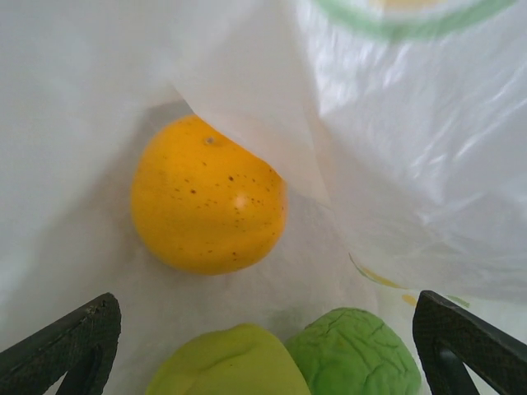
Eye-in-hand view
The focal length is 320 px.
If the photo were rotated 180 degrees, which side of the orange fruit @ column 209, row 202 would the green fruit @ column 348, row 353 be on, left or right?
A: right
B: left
B
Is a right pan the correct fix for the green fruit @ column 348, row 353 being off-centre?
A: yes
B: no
A
